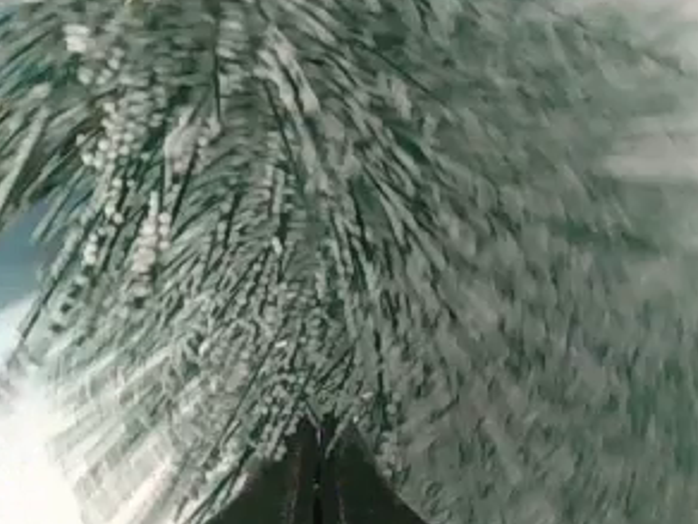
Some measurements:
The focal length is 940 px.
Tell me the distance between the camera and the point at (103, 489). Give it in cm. roughly 43.4 centimetres
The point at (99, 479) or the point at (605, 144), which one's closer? the point at (605, 144)
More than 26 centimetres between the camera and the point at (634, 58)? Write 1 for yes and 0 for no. 1
